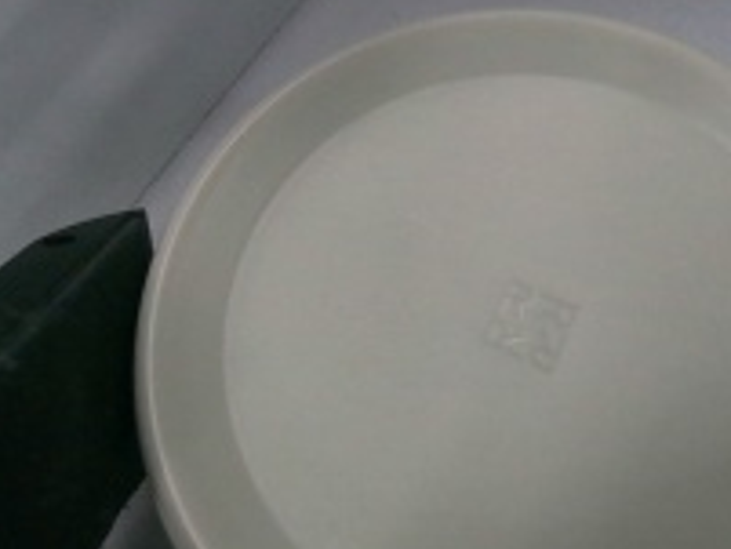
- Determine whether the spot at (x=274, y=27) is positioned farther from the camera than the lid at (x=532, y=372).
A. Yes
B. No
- A.
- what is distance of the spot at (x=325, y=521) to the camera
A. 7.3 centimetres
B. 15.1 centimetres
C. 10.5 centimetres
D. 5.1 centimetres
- A.
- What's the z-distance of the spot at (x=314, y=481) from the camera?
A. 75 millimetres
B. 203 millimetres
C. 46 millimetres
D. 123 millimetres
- A.
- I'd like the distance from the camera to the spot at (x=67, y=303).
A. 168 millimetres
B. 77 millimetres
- B.
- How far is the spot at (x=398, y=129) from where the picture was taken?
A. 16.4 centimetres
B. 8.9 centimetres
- B.
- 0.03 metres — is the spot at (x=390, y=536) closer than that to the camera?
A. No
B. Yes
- A.
